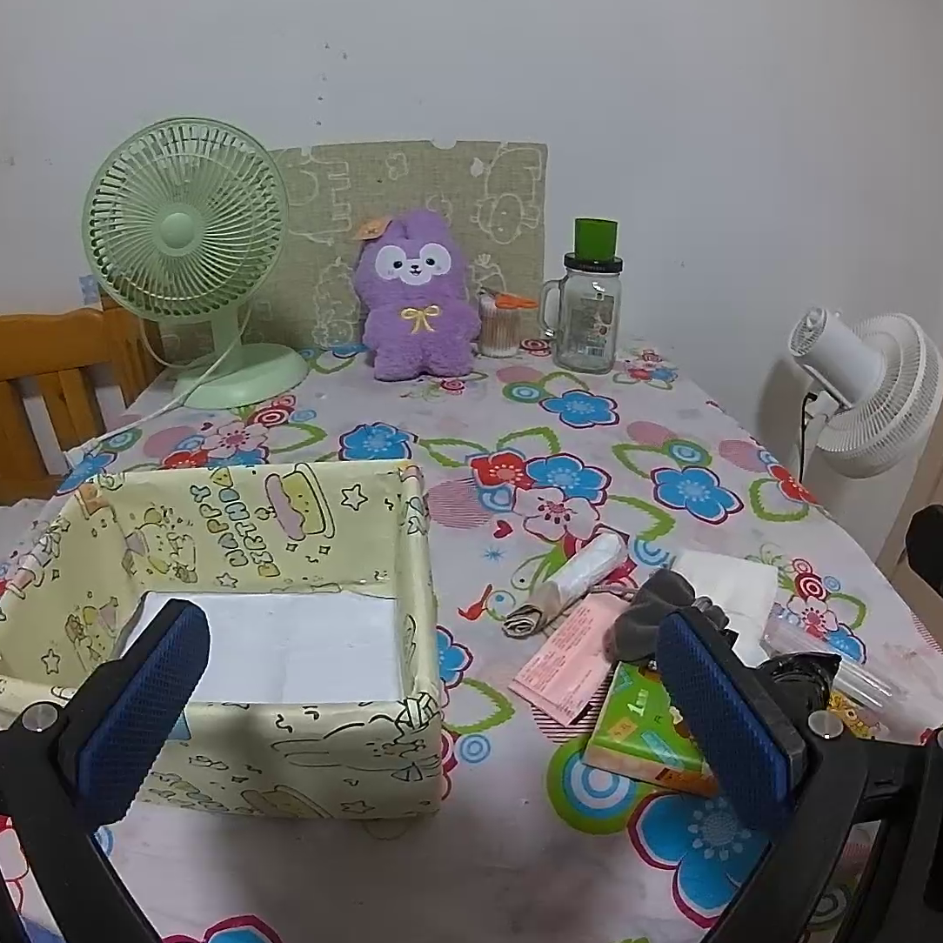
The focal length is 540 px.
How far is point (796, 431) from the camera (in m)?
0.904
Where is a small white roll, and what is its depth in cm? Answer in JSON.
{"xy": [606, 550], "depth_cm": 32.9}
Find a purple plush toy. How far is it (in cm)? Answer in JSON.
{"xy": [408, 279], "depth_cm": 62.1}
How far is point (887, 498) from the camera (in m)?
1.040
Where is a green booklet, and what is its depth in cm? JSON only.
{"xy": [640, 739], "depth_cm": 21.0}
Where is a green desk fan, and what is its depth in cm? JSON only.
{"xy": [186, 204], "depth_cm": 44.0}
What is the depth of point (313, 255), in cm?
70.2
